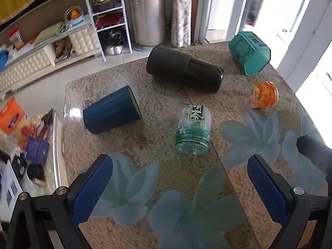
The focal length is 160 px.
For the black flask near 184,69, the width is 7.1 cm.
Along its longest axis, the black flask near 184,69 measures 18.0 cm.
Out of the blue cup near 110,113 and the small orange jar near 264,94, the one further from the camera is the small orange jar.
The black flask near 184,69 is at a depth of 35.7 cm.
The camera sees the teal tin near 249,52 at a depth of 38.6 cm.
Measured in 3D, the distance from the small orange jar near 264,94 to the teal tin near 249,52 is 12.3 cm.
